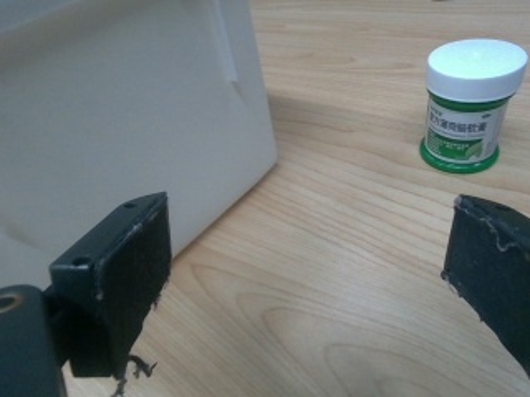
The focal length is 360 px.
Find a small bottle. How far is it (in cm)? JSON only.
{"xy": [476, 66], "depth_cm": 15.8}
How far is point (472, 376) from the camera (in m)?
0.120
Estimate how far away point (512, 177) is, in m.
0.179
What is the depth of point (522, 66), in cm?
15.2
